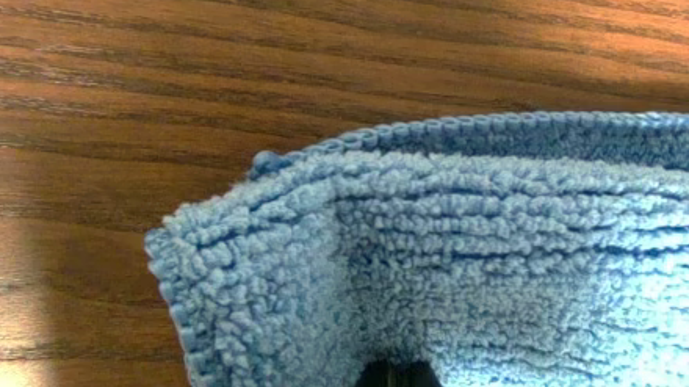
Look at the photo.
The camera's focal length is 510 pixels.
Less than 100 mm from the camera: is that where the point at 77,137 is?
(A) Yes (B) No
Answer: (A)
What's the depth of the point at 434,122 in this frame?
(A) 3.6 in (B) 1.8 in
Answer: (A)
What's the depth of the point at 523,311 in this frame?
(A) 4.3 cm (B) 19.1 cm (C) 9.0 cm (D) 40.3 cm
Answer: (C)
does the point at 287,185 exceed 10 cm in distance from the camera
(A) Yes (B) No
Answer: (B)
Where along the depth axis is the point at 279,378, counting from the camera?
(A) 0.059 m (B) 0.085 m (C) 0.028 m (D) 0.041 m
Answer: (B)
